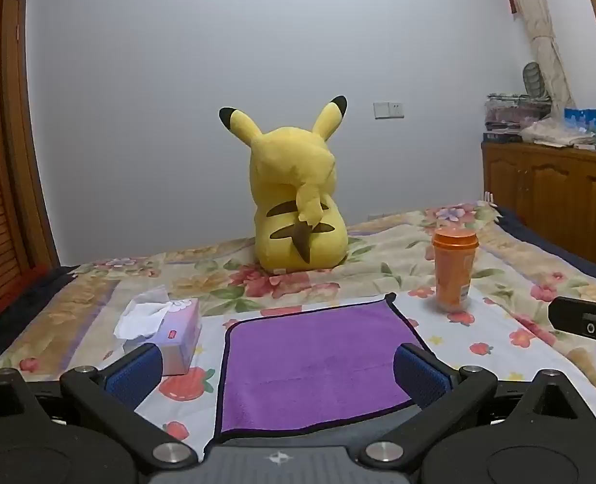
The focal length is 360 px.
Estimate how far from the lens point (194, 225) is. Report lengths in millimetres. Approx. 1887 mm.
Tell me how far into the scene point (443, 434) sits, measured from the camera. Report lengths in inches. Approx. 2.5 in.
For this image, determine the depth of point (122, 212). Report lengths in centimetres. Approx. 181.8 cm.
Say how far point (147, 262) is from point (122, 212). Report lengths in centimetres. Approx. 93.2 cm.
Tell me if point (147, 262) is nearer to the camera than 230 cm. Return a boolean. True
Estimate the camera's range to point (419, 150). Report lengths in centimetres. Approx. 192.4 cm.
